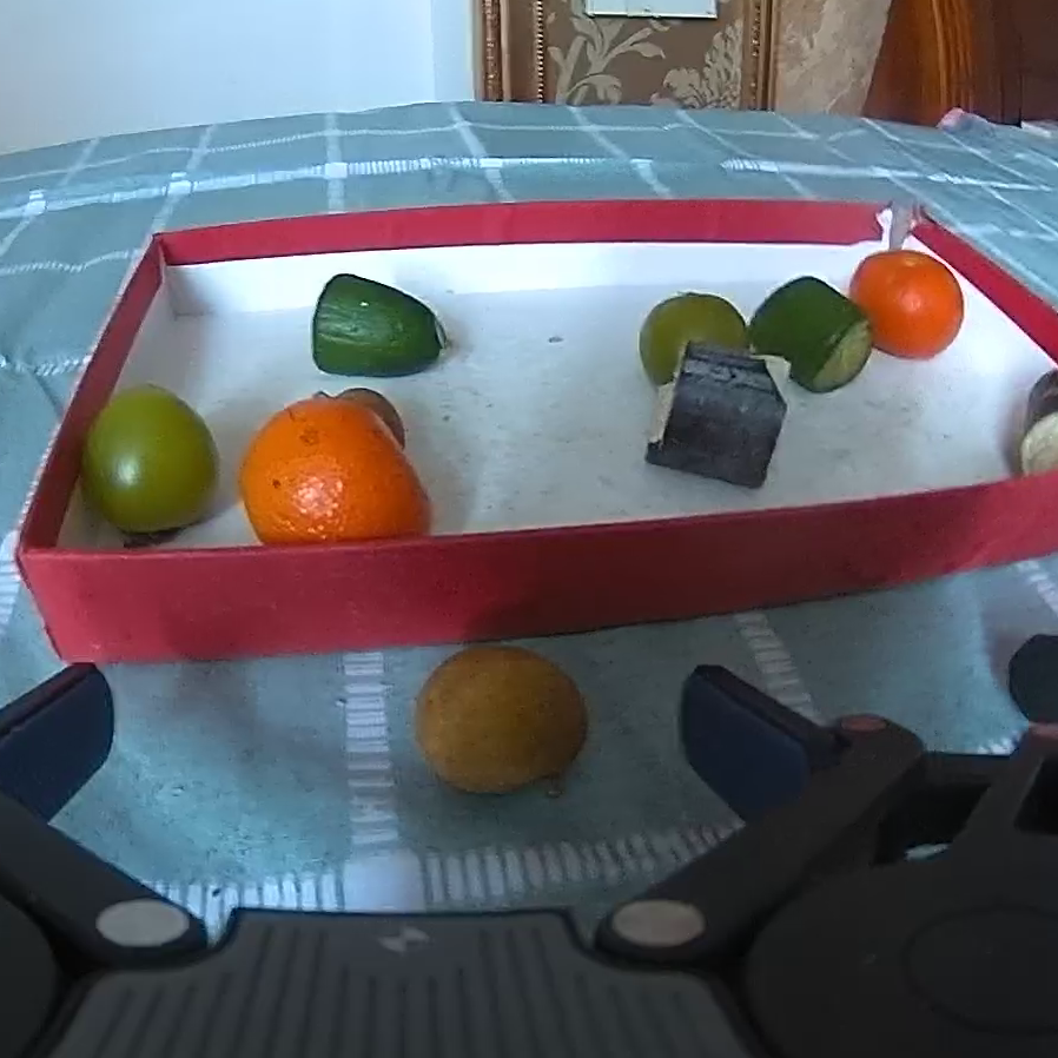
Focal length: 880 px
To find the dark cut cylinder at column 718, row 432 in the image after spotting the orange at column 332, row 474, should I look right or left?
Right
Suppose a coordinate system puts the green fruit at column 149, row 460 at a lower x than the dark cut cylinder at column 718, row 432. Toward which image side, right or left, does x increase?
Right
Turn this picture through a full turn: is the orange at column 332, row 474 then on the left or right of it?
Left
